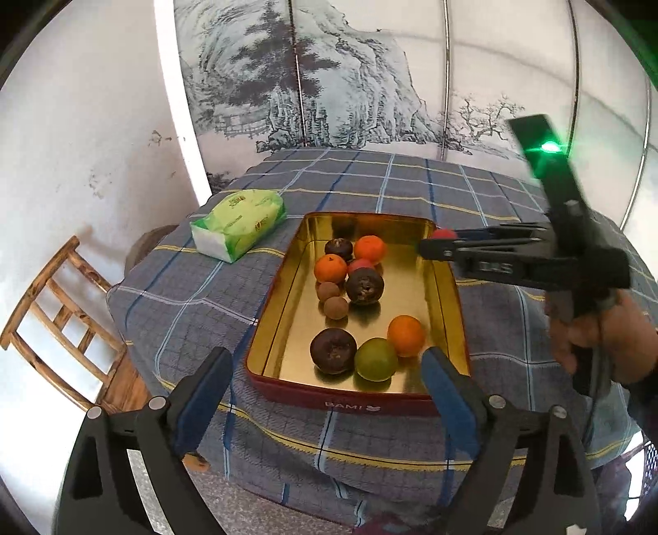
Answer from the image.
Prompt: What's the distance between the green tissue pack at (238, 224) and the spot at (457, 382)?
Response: 32.9 cm

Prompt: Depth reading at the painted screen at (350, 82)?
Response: 64.0 cm

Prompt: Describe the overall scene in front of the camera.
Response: A table covered with a checked cloth holds a tray of assorted round fruit and a soft plastic pack. A wooden chair stands to the left, and a panelled backdrop with an ink-style landscape is behind the table. A hand on the right holds a black gripper device with a glowing green light.

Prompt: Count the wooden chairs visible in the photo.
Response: There is one wooden chair.

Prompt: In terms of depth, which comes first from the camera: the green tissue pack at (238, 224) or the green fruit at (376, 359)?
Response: The green fruit

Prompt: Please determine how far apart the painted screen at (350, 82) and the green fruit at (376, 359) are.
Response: 83.6 cm

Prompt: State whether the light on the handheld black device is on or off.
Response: The light is on, glowing green.

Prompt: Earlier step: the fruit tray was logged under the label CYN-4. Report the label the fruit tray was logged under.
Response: The fruit tray was logged under the label CYN-4.

